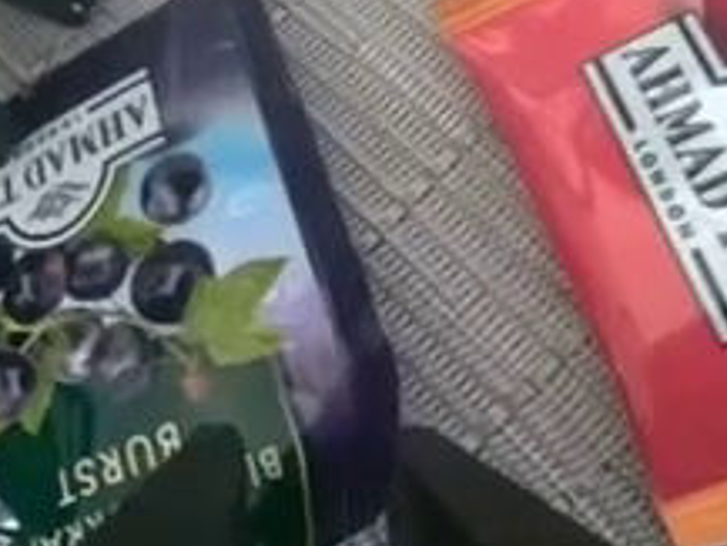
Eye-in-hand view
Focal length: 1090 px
sensor-to-point (477, 319) distance ... 0.119 metres
depth reading for point (152, 420) ... 0.120 metres
depth to point (25, 376) ... 0.127 metres
dist point (25, 376) to point (152, 420) ... 0.019 metres
camera depth of point (390, 269) ... 0.124 metres
point (628, 420) camera distance ... 0.110 metres
point (567, 373) z distance from camera ... 0.114 metres
camera-to-point (75, 417) distance ... 0.124 metres
